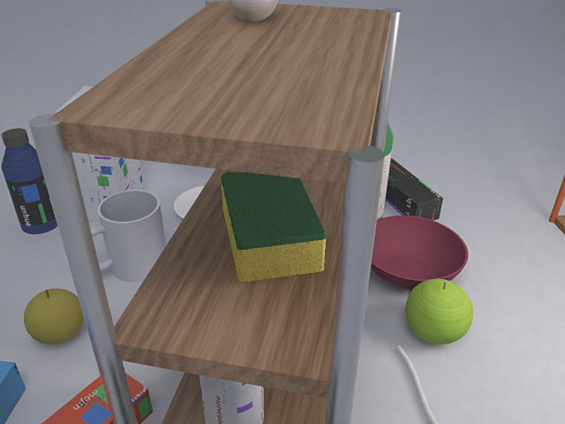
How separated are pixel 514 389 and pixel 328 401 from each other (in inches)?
11.61

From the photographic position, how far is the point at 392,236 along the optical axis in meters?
0.72

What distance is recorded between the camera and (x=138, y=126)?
26.0 cm

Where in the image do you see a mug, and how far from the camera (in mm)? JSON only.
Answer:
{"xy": [131, 238], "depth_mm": 628}

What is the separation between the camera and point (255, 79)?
0.32 m

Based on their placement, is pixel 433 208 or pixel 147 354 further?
pixel 433 208

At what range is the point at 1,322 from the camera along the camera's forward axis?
607mm

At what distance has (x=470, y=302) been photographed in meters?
0.56

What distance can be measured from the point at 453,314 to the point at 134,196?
0.41m

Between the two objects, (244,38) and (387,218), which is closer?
(244,38)

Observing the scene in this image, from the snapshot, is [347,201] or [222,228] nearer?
[347,201]

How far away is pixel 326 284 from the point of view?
0.40 m

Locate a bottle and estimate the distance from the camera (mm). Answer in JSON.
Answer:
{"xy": [26, 183], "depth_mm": 702}

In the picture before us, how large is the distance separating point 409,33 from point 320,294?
1381 millimetres

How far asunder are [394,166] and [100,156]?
438mm

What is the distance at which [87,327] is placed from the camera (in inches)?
13.31

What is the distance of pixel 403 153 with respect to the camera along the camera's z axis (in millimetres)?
955

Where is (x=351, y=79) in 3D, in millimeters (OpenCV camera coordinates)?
(41, -79, 316)

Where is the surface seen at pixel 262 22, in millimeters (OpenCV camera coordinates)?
(-16, -149, 419)
